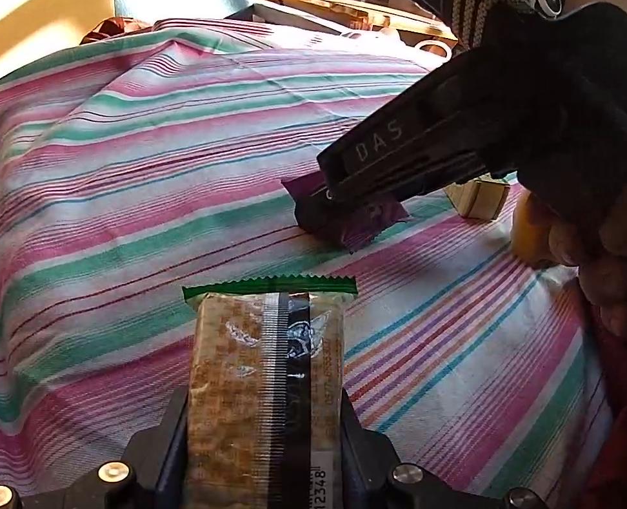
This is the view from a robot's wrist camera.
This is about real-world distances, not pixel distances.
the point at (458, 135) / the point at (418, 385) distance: 9.5 cm
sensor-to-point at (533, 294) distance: 20.9 cm
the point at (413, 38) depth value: 108.0 cm
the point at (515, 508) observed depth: 6.0 cm
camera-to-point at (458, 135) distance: 11.4 cm
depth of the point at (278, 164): 26.0 cm
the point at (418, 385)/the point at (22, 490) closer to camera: The point at (22, 490)
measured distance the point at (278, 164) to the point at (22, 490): 23.3 cm
